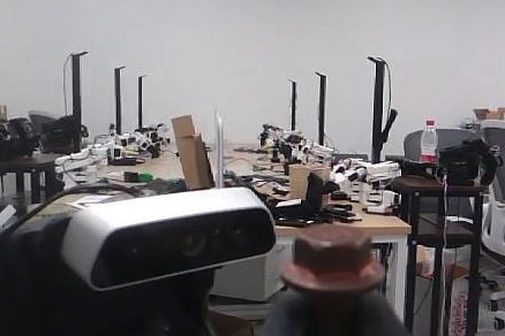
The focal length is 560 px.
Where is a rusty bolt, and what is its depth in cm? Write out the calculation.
Pixel: (333, 258)
Edges: (293, 258), (372, 258)
Size in the image = 372 - 293 = 79 px
Real size ≈ 1.5 cm
Depth = focal length × real size / size in the image = 560 × 1.5 / 79 = 10.6 cm
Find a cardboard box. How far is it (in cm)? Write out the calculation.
Pixel: (193, 151)
Edges: (178, 156), (205, 150)
Size in the image = √((205 - 178)² + (156 - 150)²) = 28 px
Real size ≈ 10.6 cm
Depth = focal length × real size / size in the image = 560 × 10.6 / 28 = 212.0 cm
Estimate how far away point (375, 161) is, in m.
2.229
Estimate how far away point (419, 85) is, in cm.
426.2
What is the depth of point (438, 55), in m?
4.266
